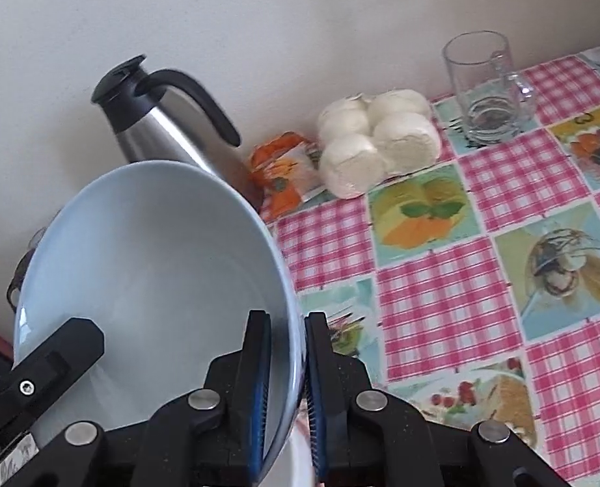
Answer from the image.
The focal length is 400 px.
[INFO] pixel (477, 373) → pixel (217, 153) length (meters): 0.403
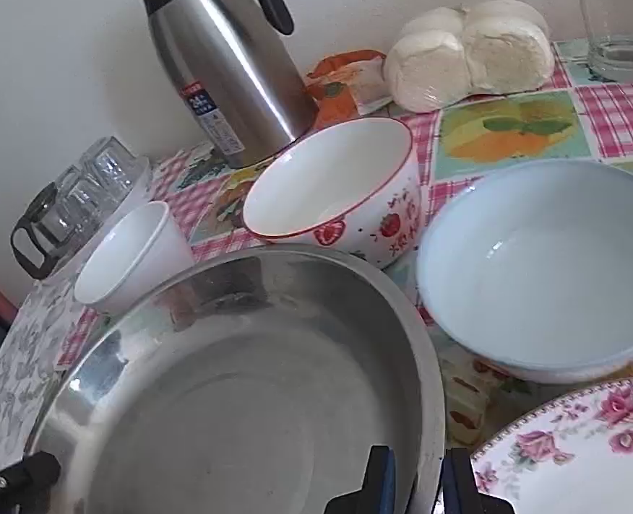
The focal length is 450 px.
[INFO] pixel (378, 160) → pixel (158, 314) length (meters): 0.172
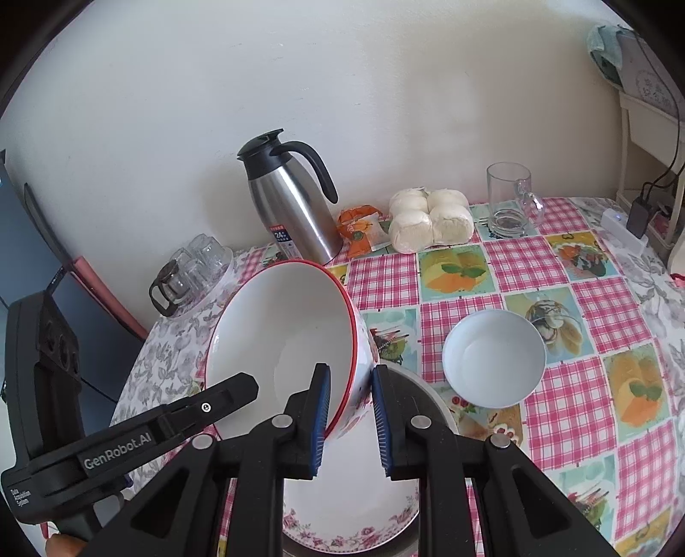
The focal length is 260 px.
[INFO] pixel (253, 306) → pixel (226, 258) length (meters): 0.577
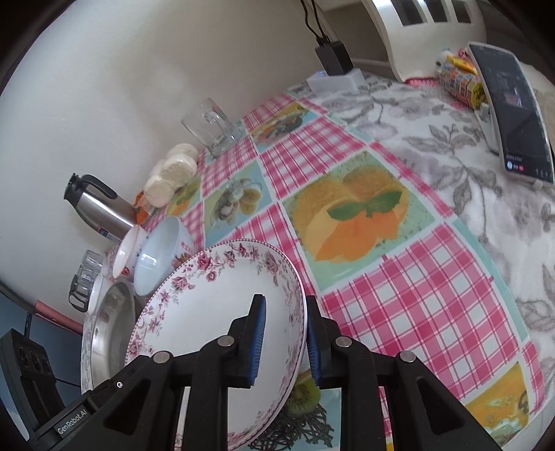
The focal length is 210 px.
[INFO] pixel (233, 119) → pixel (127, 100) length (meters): 0.321
